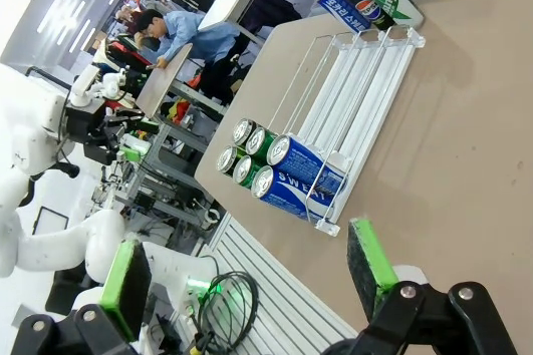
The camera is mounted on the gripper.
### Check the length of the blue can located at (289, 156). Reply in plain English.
It's about 138 millimetres long.

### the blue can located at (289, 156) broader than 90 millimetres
No.

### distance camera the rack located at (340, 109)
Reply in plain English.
Maybe 708 millimetres.

